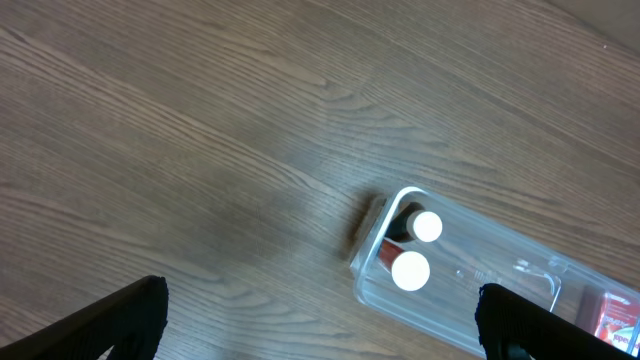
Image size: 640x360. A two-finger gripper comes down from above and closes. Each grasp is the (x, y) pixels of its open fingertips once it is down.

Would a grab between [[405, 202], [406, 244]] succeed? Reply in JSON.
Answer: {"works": false, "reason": "blocked"}

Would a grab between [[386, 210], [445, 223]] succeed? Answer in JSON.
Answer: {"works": true}

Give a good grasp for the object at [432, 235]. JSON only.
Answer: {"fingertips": [[388, 204], [444, 235]]}

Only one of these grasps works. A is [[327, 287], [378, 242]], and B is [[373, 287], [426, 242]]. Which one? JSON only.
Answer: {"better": "B", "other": "slips"}

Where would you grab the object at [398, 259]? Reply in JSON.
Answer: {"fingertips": [[383, 287], [412, 238]]}

